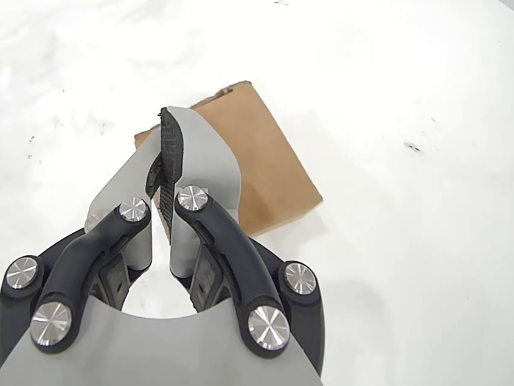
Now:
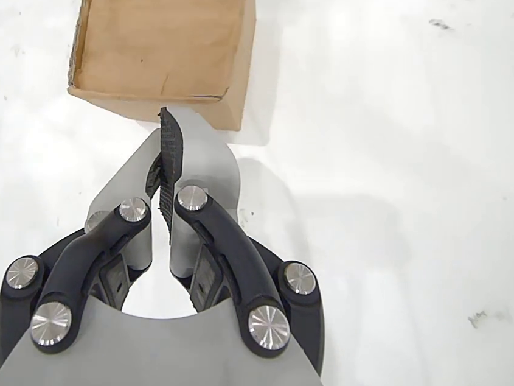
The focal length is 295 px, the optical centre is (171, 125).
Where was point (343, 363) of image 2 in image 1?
out of view
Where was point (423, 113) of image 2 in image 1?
[399, 219]
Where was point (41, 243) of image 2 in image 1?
hidden
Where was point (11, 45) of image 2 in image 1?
[52, 117]
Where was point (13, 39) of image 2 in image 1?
[54, 111]
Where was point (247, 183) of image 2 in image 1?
hidden
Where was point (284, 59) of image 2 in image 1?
hidden
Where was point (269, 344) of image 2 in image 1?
on the gripper
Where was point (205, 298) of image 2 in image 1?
on the gripper
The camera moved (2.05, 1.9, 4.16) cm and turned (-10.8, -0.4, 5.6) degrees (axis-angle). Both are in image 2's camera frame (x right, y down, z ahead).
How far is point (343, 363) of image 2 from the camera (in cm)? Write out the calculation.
In image 1: out of view, so can't triangulate
Depth by eye ≈ 14.7 cm
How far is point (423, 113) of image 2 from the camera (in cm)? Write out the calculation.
In image 1: (399, 219)
Lens distortion: too large to triangulate
Depth by eye ≈ 15.3 cm
